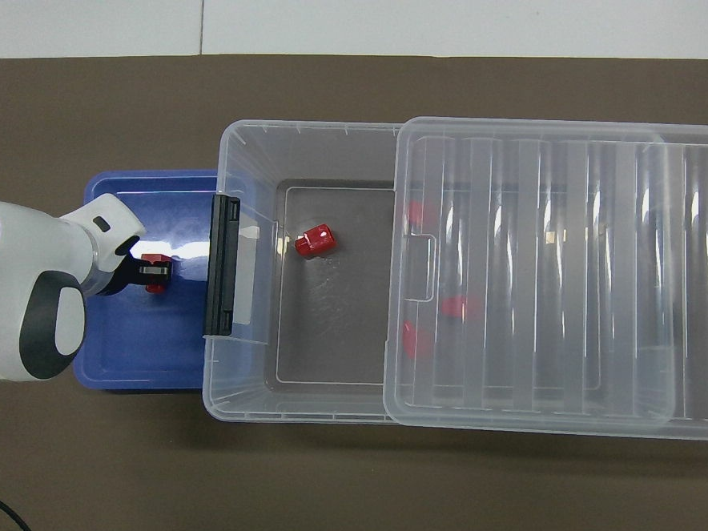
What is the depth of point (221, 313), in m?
0.684
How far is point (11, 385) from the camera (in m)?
0.841
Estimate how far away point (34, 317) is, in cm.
52.5
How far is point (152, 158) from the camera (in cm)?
88.1
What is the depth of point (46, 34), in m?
0.915
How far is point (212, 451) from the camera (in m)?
0.826
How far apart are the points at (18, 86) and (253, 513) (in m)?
0.792
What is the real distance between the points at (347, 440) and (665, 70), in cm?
77.9
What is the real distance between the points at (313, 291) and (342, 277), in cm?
4.9
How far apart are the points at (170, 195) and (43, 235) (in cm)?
34.2
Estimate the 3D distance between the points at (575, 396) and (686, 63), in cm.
59.7
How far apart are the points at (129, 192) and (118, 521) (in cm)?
50.2
